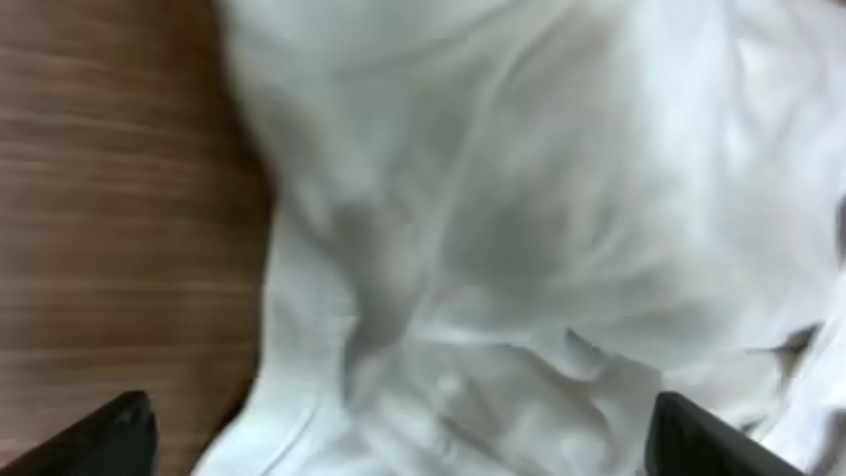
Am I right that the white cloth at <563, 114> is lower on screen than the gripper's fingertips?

no

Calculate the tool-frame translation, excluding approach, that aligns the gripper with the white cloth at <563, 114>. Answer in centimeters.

right by 3 cm, up by 4 cm

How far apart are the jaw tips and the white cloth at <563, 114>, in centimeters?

6 cm

